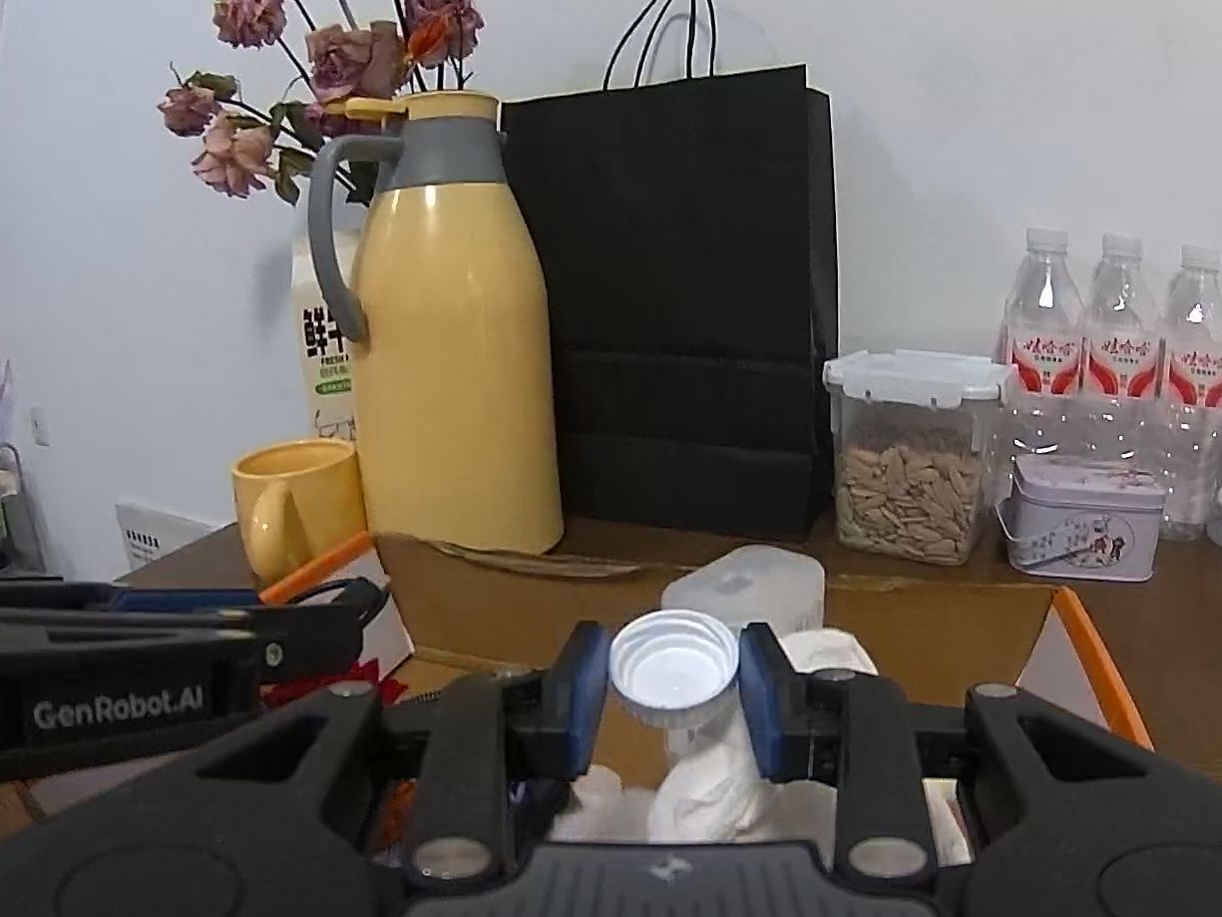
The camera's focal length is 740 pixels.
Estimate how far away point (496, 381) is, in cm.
45.0
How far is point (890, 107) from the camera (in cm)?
51.5
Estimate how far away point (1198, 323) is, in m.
0.443
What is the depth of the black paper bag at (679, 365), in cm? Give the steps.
Real size ≈ 32.2 cm
Edges: (664, 83), (688, 527)
Size in the image = √((688 − 664)² + (527 − 83)²) = 445 px
Depth = focal length × real size ÷ size in the image = 740 × 32.2 ÷ 445 = 53.5 cm
